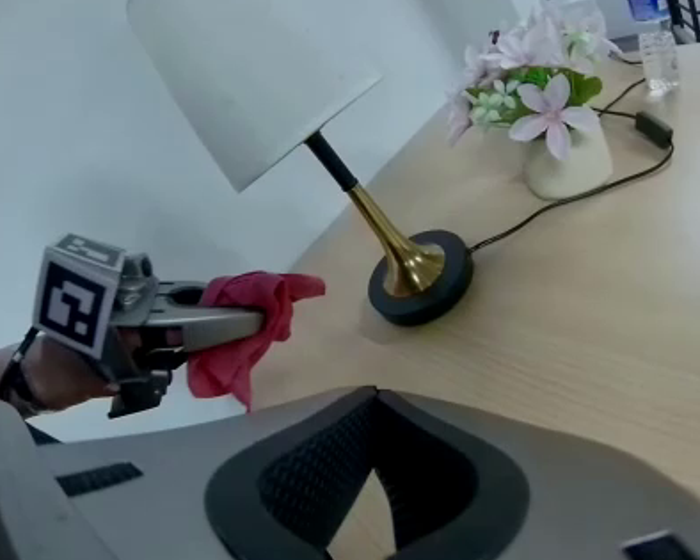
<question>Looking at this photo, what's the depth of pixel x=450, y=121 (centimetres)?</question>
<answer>It's about 27.4 cm away.</answer>
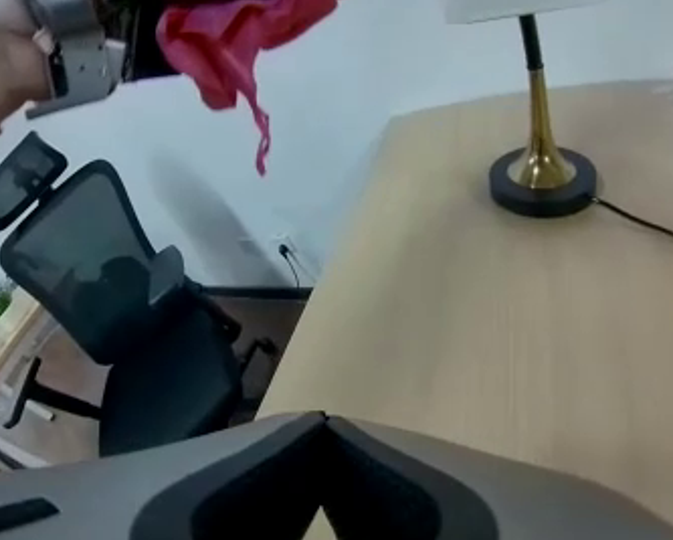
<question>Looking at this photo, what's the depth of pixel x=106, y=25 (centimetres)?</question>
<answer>It's about 12.0 cm away.</answer>
